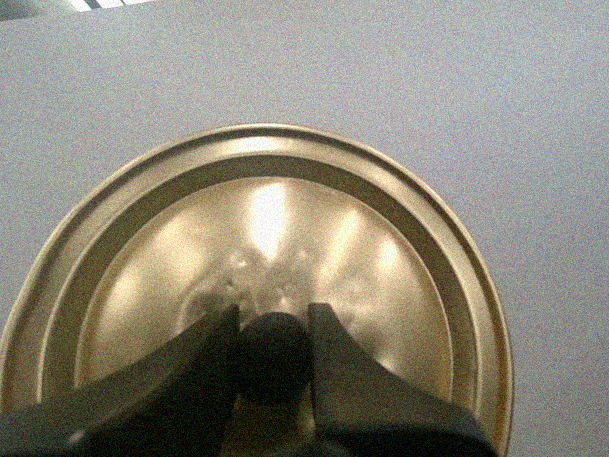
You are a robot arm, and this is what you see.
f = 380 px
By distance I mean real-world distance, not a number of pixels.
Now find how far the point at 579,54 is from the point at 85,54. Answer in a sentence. They're about 52.0 cm apart.
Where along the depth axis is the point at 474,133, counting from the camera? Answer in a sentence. The camera is 39.9 cm from the point at 474,133.
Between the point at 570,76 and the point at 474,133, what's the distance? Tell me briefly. 12.2 cm or so.
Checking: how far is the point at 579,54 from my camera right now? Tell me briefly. Close to 39.6 cm.
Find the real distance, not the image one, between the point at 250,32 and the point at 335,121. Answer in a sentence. It comes to 12.8 cm.
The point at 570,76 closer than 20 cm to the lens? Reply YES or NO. NO
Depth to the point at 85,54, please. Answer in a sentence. Its depth is about 39.0 cm.
